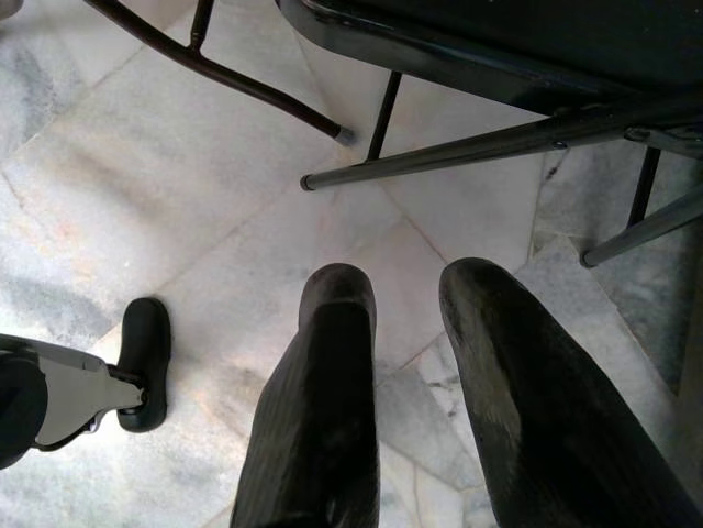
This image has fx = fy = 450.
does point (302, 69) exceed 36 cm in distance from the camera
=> yes
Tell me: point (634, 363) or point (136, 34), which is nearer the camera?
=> point (136, 34)
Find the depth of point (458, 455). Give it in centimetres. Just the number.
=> 65
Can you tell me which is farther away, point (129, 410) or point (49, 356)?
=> point (129, 410)
